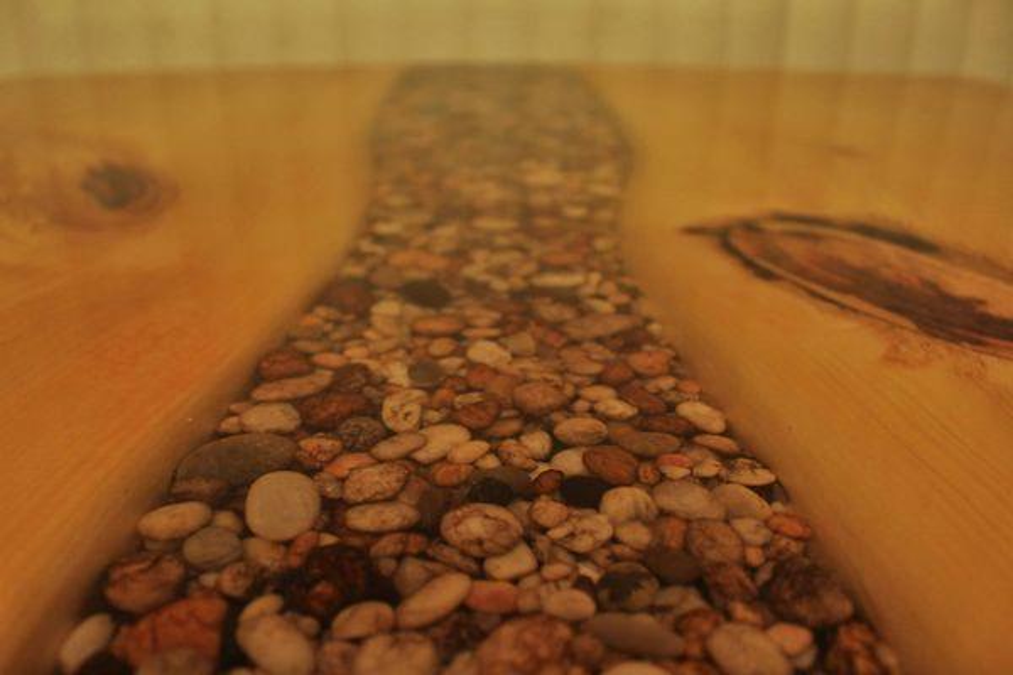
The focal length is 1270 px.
(1) Measure longest side of the pebble at (238, 458). Answer in mm. Format: JSON
Solution: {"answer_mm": 30}
(2) How wide is the smooth round pebble at (282, 505), so I know how far to open the claw, in mm? Format: JSON
Solution: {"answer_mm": 18}
(3) Roughly how far is the pebble at (238, 458) from the brown pebble at (174, 630) in the actual scene, in mm? Format: JSON
Solution: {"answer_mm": 56}
